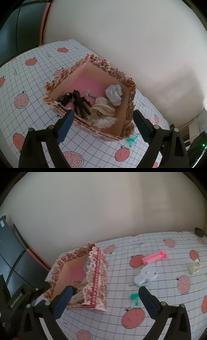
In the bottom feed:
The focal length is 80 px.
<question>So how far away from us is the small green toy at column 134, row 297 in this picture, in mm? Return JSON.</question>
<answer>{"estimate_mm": 203}</answer>
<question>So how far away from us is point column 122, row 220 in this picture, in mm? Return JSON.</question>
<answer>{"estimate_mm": 394}</answer>
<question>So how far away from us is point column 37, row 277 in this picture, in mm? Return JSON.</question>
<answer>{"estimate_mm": 943}</answer>
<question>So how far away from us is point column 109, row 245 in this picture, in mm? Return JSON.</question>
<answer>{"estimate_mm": 420}</answer>
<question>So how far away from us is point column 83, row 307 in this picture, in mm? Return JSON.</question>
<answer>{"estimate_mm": 171}</answer>
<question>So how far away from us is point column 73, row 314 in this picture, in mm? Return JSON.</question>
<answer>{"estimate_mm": 238}</answer>
